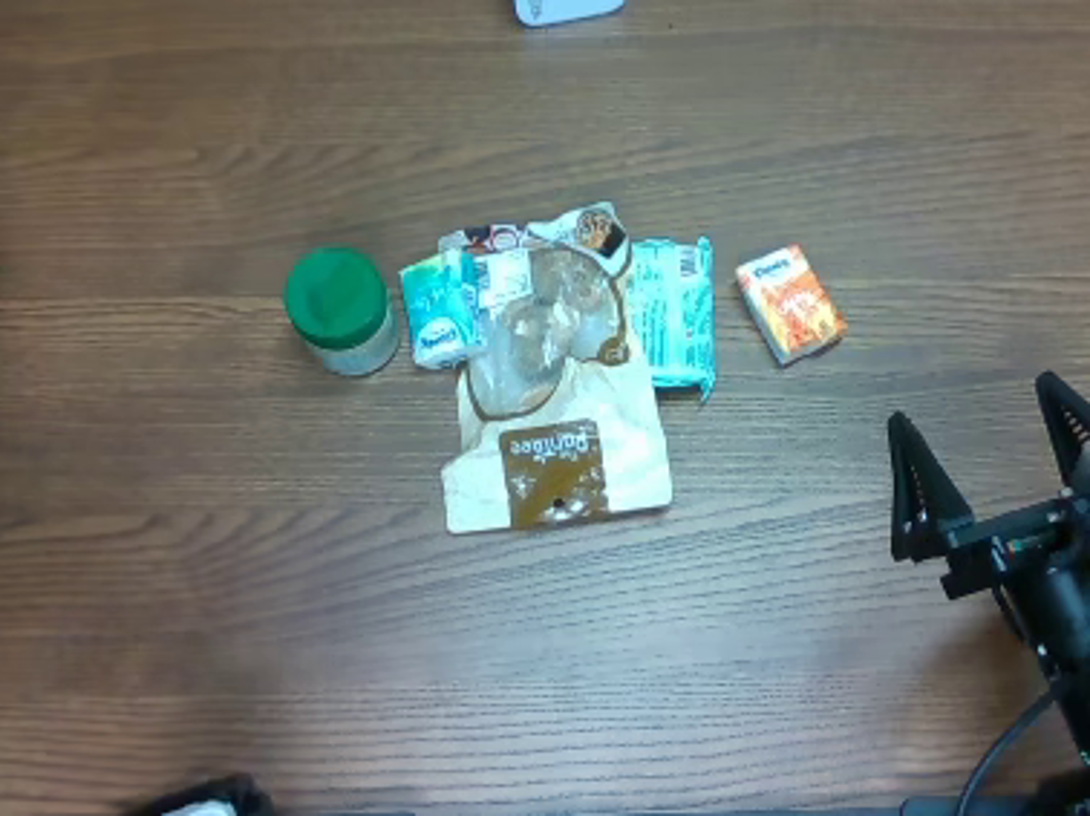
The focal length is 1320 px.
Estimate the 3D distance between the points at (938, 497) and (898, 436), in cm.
5.4
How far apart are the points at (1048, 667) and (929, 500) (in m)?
0.11
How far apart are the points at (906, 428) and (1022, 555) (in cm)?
9.1
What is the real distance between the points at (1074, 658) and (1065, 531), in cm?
6.4
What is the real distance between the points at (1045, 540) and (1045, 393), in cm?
11.2
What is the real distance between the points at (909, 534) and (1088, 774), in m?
0.16
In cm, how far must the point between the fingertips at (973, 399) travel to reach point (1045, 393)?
4.7
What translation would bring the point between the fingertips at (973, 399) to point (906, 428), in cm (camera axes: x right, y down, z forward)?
-4.4, 1.4, -2.6
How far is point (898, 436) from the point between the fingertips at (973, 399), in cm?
5.3
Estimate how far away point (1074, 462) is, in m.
0.76
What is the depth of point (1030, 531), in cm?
68.1
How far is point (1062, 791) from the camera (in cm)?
70.0
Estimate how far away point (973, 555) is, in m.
0.69
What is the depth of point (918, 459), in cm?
70.8
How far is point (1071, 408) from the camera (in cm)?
74.3
